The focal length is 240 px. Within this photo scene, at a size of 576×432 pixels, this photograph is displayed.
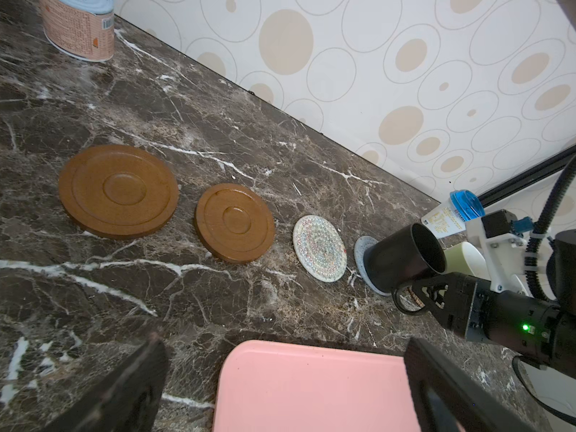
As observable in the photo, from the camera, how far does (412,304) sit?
45.3 centimetres

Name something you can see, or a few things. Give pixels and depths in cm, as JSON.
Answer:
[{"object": "blue-grey woven coaster", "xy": [361, 250], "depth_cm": 43.6}]

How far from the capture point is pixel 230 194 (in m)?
0.336

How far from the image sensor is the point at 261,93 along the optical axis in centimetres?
53.8

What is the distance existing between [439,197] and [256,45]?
2.350 feet

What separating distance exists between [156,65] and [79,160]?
0.222m

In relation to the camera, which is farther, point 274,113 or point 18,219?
point 274,113

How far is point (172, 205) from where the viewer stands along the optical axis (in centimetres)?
28.1

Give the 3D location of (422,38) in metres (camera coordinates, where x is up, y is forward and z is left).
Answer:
(0.317, 0.464, -0.257)

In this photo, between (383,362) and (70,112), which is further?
(383,362)

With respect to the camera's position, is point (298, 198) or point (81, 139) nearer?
point (81, 139)

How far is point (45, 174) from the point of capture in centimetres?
23.8

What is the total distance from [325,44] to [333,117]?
0.151 m

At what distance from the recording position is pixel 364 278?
409 mm

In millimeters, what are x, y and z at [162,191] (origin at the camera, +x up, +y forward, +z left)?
(26, 284, 148)

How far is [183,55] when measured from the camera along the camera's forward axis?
438 mm

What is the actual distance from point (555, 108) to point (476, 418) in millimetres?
821

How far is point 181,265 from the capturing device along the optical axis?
0.874 feet
